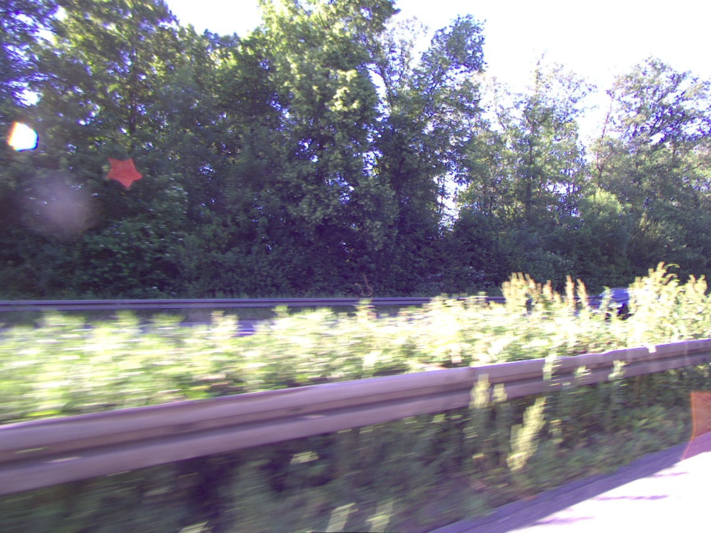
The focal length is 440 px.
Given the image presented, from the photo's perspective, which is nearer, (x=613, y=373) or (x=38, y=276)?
(x=613, y=373)

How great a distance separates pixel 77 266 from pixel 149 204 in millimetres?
3421

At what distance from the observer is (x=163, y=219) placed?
18.2 m

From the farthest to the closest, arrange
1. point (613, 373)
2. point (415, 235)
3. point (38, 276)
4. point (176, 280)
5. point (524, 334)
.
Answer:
point (415, 235) > point (176, 280) > point (38, 276) > point (524, 334) > point (613, 373)

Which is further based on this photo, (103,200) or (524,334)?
(103,200)

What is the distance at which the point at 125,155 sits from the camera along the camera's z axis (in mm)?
20416

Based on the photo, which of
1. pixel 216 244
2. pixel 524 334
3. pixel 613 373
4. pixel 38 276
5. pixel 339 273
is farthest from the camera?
pixel 339 273

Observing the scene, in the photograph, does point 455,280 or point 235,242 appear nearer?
point 235,242

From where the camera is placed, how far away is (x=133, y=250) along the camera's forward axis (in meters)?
17.5

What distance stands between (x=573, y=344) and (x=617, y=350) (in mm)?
457

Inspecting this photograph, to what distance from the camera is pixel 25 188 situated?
15879mm

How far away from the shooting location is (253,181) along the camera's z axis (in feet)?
68.3

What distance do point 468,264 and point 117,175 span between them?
19.3 meters

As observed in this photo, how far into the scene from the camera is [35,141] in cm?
1610

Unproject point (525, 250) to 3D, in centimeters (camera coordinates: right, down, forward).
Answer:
(1176, -105, 3037)

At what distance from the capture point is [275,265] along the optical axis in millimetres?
20268

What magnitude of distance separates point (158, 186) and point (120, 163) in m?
1.90

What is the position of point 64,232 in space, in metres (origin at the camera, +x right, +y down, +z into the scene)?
(-10.86, -1.20, 16.21)

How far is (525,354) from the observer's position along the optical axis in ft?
12.9

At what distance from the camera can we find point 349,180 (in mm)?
21071

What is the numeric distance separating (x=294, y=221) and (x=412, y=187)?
724cm

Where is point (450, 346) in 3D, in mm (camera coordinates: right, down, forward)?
(823, 669, 3803)

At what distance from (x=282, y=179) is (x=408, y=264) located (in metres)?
8.10
